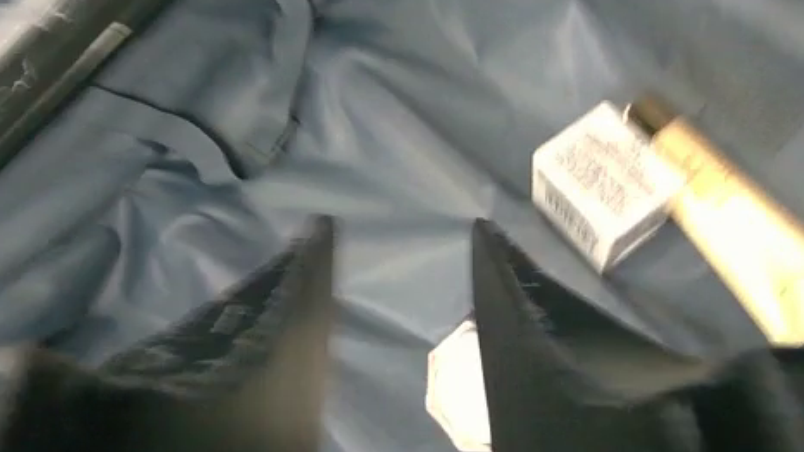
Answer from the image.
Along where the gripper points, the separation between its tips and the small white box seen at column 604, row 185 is 11 centimeters.
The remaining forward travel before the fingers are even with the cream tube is 8 centimeters.
